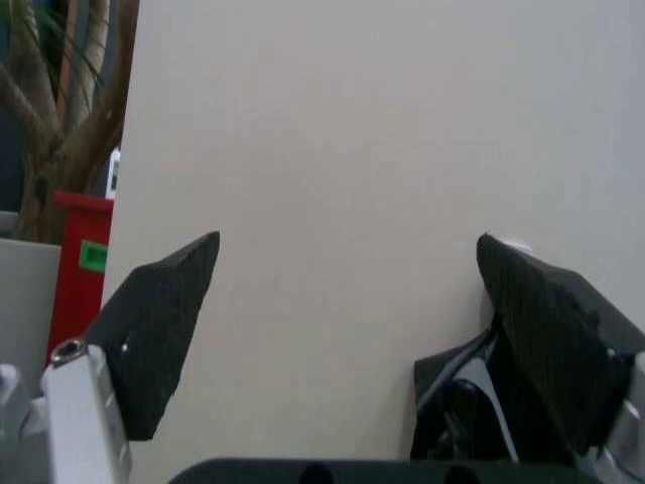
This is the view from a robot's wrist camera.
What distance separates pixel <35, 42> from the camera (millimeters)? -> 771mm
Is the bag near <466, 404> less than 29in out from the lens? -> Yes
